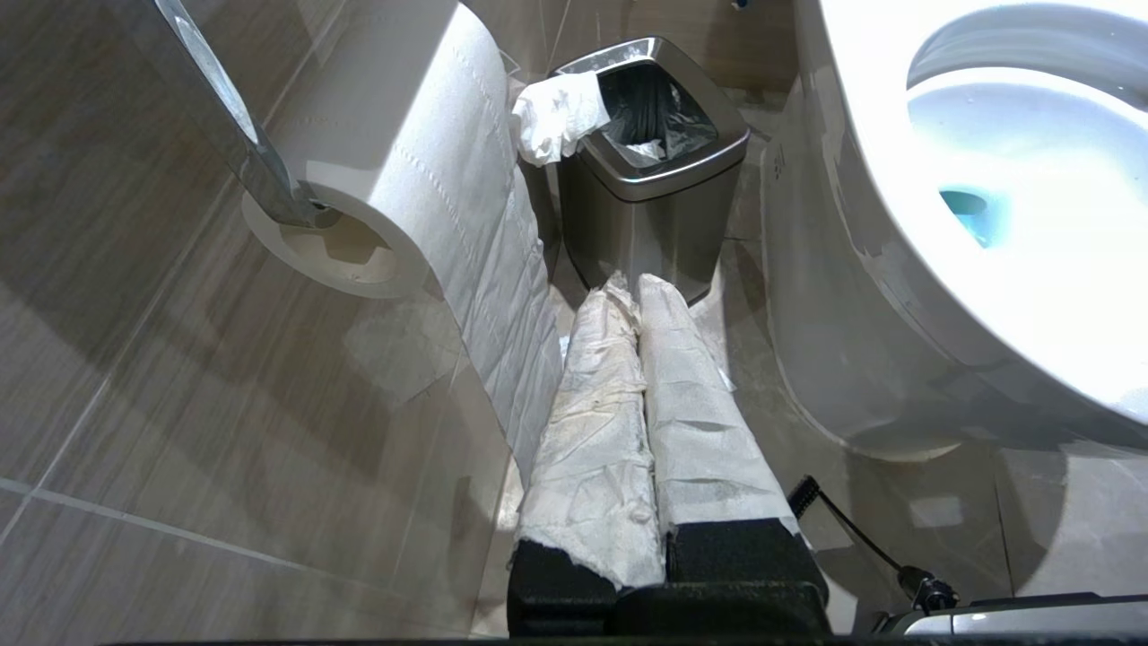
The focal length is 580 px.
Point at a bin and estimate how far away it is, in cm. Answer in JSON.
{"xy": [647, 203], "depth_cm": 65.1}
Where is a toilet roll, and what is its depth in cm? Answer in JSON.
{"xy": [388, 128], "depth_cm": 19.0}
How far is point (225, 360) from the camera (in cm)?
25.4
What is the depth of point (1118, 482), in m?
0.709
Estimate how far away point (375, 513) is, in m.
0.418
